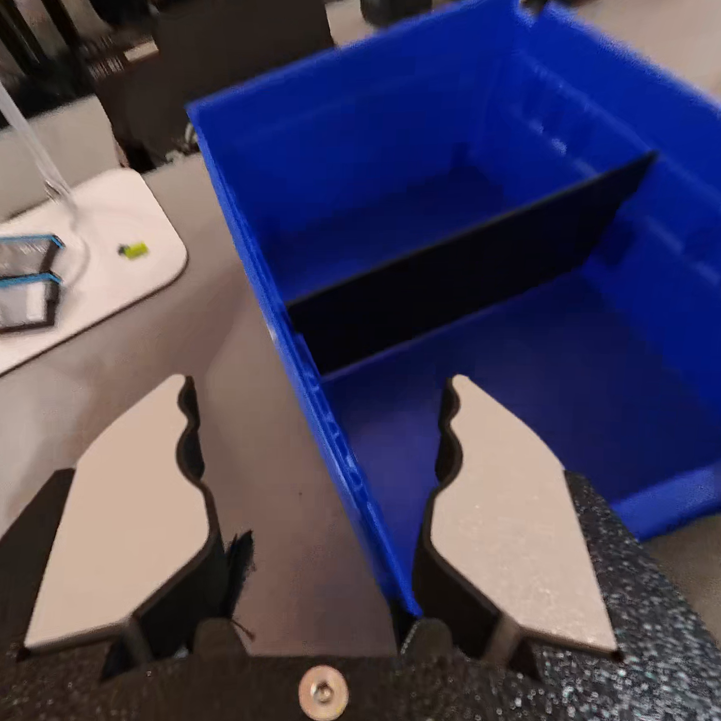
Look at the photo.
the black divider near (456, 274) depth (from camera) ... 24 centimeters
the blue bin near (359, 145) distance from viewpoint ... 31 centimeters
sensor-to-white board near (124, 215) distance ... 36 centimeters
